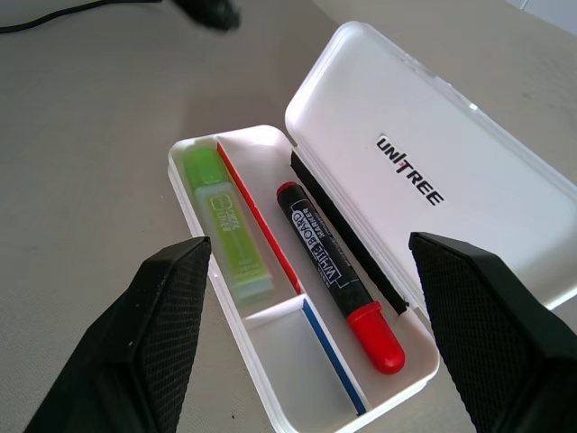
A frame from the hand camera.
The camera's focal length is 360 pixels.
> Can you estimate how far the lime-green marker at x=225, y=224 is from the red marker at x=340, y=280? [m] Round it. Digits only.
0.07
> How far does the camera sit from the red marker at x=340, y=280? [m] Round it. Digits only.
0.19
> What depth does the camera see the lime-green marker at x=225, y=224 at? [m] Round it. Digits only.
0.21
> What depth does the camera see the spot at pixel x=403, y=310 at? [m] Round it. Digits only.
0.19
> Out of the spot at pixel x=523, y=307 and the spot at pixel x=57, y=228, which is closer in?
spot at pixel x=523, y=307
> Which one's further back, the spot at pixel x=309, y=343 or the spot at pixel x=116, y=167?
spot at pixel x=116, y=167
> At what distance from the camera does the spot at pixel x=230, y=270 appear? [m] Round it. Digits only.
0.19
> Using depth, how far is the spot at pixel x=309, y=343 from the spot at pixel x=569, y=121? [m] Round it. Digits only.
0.37
